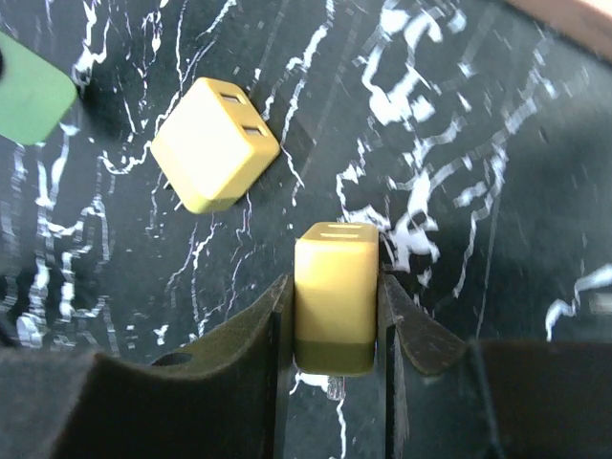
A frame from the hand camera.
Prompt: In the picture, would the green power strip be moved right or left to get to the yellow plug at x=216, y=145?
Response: Right.

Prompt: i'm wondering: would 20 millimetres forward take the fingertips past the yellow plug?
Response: Nope.

